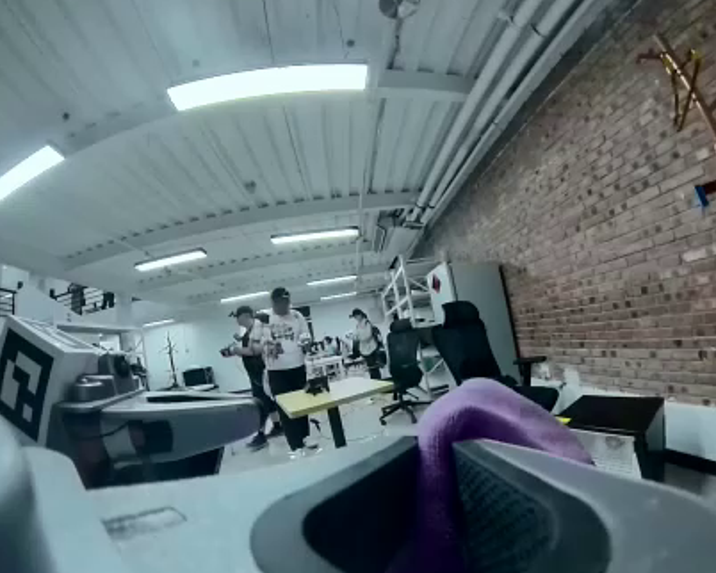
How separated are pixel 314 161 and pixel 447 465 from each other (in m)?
3.075

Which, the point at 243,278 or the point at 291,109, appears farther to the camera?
the point at 243,278

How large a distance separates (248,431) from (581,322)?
1899 millimetres

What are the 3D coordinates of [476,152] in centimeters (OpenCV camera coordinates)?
(99.6, -123.8, 213.5)

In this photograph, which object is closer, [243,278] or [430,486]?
[430,486]

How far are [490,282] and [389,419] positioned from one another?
6.194ft

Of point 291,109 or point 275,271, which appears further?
point 275,271

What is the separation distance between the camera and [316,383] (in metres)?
1.648

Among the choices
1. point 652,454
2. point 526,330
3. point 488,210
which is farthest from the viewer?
point 488,210

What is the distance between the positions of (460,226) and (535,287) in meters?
1.408

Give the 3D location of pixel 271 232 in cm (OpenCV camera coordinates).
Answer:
(-130.1, -80.6, 412.9)

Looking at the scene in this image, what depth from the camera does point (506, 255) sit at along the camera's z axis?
212.7 cm

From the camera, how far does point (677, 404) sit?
0.640m

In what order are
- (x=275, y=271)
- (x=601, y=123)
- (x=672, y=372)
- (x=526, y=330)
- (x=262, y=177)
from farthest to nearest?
1. (x=275, y=271)
2. (x=262, y=177)
3. (x=526, y=330)
4. (x=601, y=123)
5. (x=672, y=372)

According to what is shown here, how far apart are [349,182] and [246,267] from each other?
265.1cm

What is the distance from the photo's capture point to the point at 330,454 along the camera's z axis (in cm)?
9.1

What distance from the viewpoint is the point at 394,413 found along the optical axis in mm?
2954

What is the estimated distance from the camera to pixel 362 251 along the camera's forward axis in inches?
190.07

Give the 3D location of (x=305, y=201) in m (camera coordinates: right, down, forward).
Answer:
(-0.702, -1.091, 3.560)

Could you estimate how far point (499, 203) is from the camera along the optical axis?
212.4 cm

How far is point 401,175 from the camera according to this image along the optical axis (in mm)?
3191

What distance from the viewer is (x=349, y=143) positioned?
2560 millimetres

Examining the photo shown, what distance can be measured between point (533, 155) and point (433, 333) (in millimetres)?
1487
